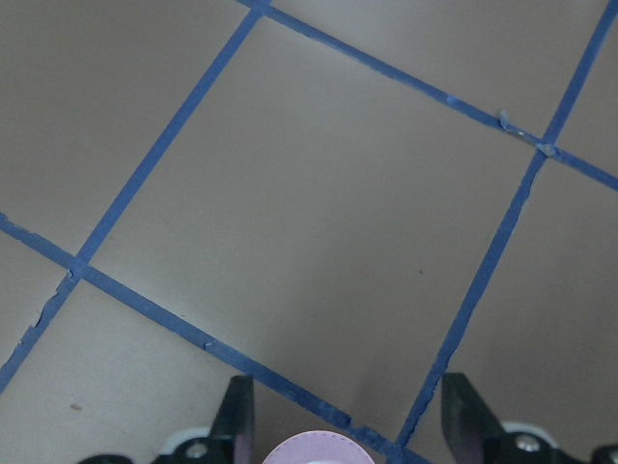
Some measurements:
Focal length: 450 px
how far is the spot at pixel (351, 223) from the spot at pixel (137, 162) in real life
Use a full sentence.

Measured point to point, the spot at pixel (137, 162) and the spot at pixel (351, 223) are 16.1 centimetres apart.

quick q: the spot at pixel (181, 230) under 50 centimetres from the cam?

Yes.

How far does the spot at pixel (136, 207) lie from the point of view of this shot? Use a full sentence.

The distance from the camera to the spot at pixel (136, 207) is 31.6 centimetres.

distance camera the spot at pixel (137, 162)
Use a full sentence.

Judging by eye, the spot at pixel (137, 162) is 32.4 centimetres from the camera.

